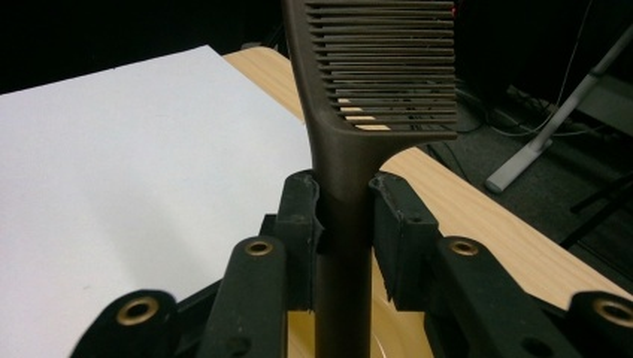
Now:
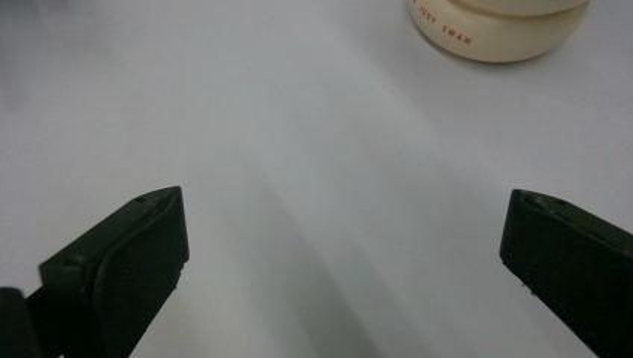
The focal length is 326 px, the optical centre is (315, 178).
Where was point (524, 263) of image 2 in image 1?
on the gripper
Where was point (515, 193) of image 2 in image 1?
on the gripper
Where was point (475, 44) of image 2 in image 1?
out of view
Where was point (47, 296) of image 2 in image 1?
on the gripper
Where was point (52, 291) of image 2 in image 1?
on the gripper
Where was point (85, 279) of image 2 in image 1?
on the gripper
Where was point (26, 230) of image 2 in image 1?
out of view
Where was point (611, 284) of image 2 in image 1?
on the gripper
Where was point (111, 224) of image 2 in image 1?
on the gripper
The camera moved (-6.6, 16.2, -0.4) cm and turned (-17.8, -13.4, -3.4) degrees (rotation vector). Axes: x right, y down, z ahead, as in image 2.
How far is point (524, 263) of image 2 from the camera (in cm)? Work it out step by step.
Same point in image 1: it moves with the camera, so can't triangulate
Depth ~ 8.2 cm
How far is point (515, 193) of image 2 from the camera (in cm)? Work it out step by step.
Same point in image 1: it moves with the camera, so can't triangulate
Depth ~ 8.5 cm
